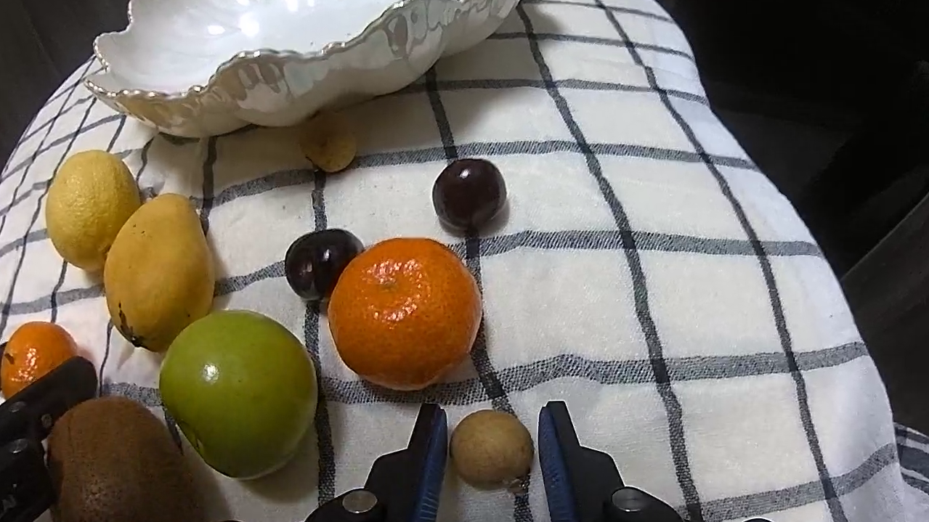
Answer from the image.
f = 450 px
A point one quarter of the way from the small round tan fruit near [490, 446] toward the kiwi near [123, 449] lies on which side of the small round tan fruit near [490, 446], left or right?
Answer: Left
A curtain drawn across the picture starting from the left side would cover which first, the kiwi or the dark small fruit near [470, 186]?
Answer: The kiwi
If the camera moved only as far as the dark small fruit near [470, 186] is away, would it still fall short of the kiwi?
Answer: No
